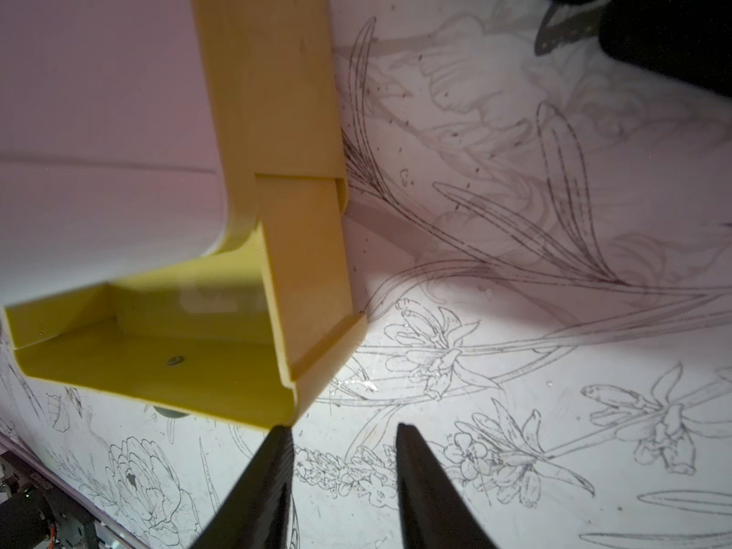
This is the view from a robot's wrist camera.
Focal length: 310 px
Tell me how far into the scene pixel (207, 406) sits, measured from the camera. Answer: ~4.4in.
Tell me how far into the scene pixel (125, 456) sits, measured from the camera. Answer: ~10.9in.
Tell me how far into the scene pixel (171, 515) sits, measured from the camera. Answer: ~10.5in.
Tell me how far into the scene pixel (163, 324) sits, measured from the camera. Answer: ~7.7in.
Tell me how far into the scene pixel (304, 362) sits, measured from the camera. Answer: ~3.9in.
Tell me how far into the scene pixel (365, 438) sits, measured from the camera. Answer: ~6.6in.
